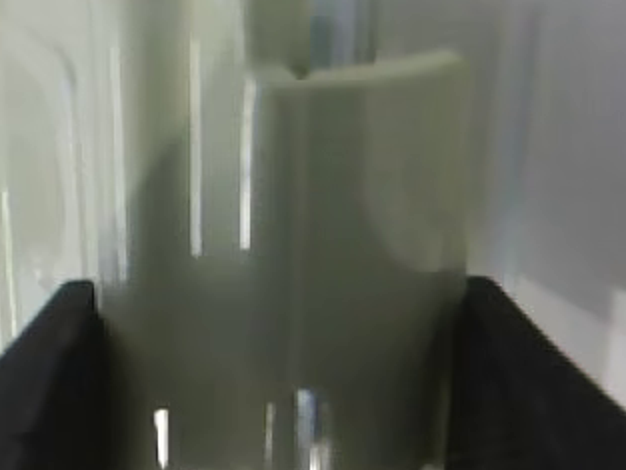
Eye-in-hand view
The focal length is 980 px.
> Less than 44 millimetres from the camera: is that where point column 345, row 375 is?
no
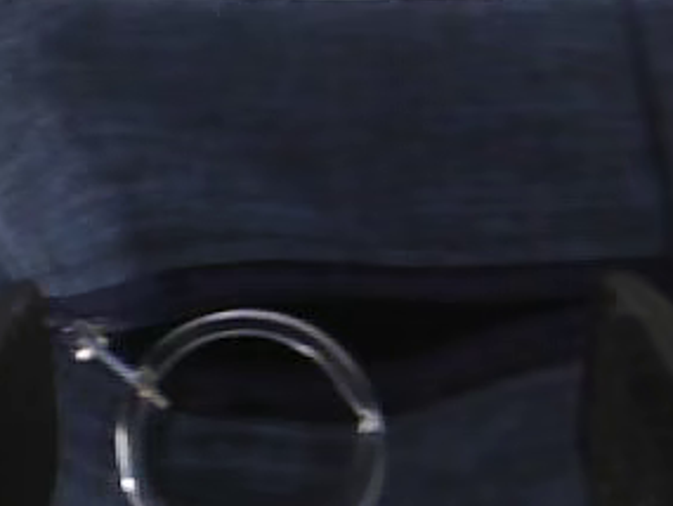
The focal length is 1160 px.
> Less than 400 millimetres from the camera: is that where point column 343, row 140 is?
yes
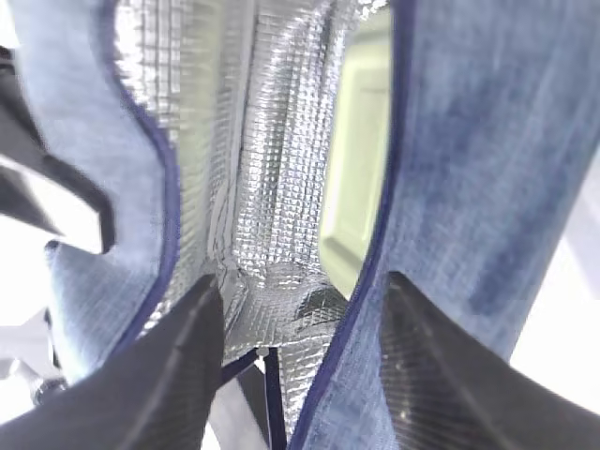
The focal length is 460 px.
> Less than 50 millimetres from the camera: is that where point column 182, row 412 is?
no
